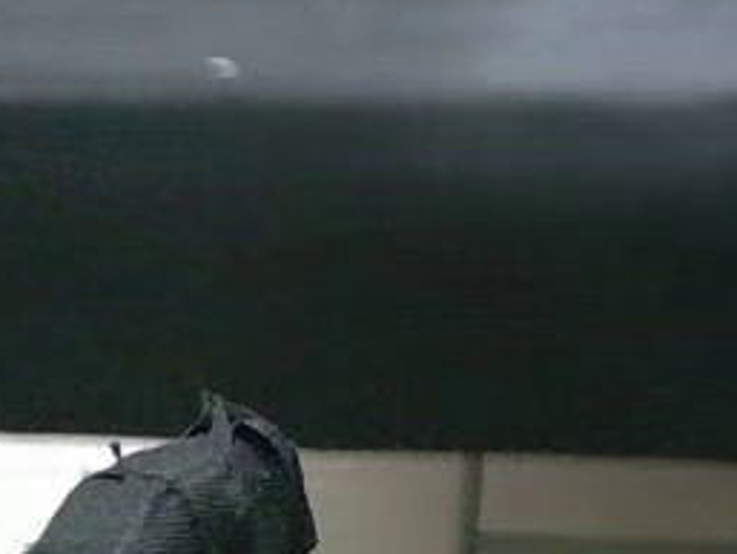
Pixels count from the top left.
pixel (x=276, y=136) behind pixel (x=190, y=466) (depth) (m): 0.16
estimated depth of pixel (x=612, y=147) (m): 0.24
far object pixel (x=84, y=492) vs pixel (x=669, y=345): pixel (x=669, y=345)
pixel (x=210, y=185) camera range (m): 0.26
